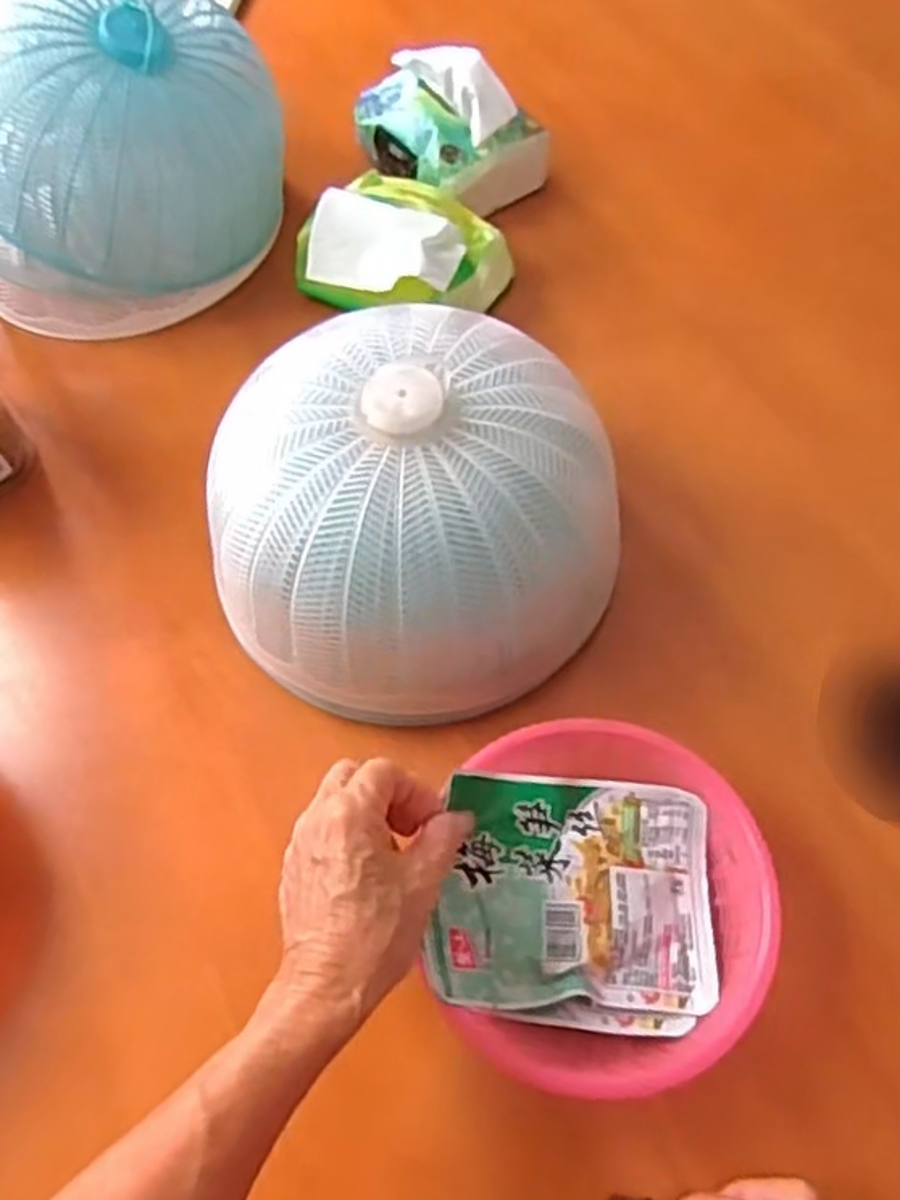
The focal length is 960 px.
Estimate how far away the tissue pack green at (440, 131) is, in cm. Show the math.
Endpoints: (356, 132), (547, 132)
Physical size ≈ 14.9 cm
Size in pixels = 547 - 356 = 191 px
Depth = focal length * physical size / size in pixels = 960 * 14.9 / 191 = 74.9 cm
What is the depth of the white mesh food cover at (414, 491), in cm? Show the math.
Endpoints: (411, 305), (411, 724)
Physical size ≈ 23.9 cm
Size in pixels = 724 - 305 = 419 px
Depth = focal length * physical size / size in pixels = 960 * 23.9 / 419 = 54.8 cm
